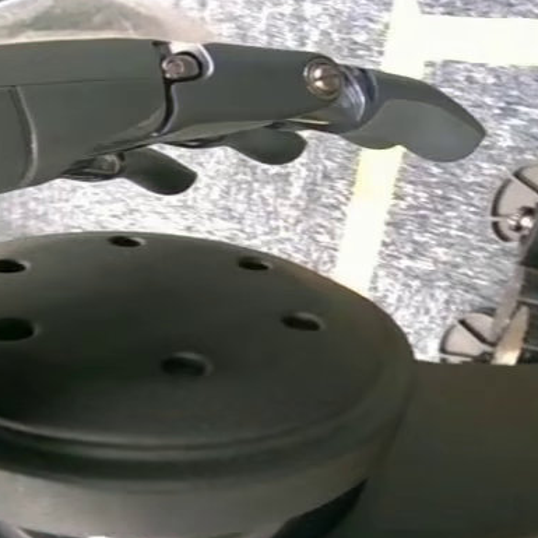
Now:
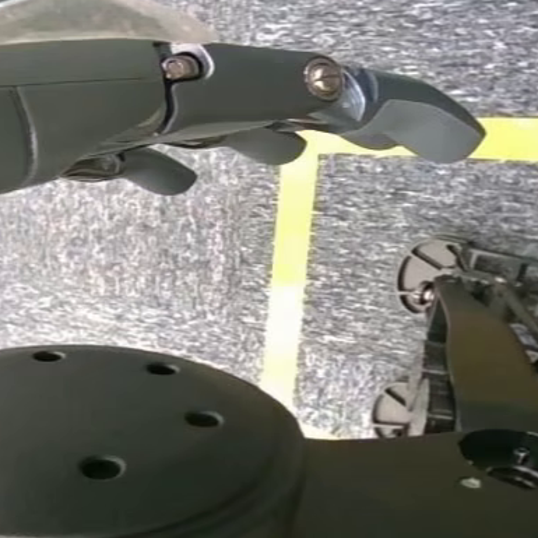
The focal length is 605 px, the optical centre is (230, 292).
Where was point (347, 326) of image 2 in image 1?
[427, 251]
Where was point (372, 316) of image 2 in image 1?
[457, 242]
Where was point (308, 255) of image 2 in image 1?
[397, 173]
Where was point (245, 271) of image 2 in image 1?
[326, 187]
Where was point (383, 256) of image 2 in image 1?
[480, 178]
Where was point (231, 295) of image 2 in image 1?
[308, 211]
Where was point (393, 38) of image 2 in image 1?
out of view
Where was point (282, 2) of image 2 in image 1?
out of view
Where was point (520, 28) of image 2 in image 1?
out of view
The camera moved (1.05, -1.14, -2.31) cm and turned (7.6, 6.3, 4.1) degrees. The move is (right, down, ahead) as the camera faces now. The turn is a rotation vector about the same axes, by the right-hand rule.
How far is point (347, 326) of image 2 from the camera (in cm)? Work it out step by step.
Same point in image 1: (427, 251)
Lens distortion: small
With the camera's turn undone = (427, 251) rotated by (-7.6, -6.3, -4.1) degrees = (355, 320)
Disparity in x = 355 - 347 = 8 px, too small to triangulate
Depth by eye ~ 83.9 cm
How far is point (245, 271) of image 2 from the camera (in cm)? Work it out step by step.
Same point in image 1: (326, 187)
Lens distortion: small
With the camera's turn undone = (326, 187) rotated by (-7.6, -6.3, -4.1) degrees = (253, 265)
Disparity in x = 253 - 245 = 8 px, too small to triangulate
Depth by eye ~ 82.2 cm
